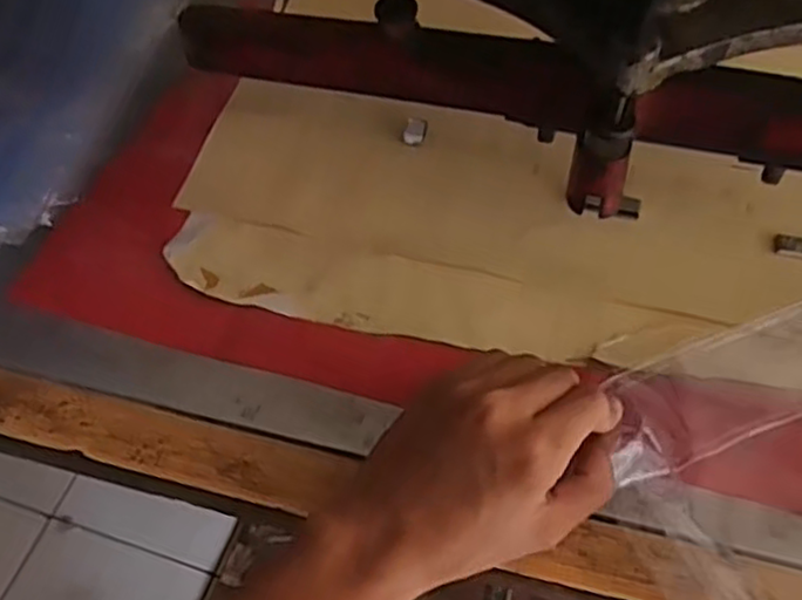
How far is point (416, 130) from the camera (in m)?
0.509
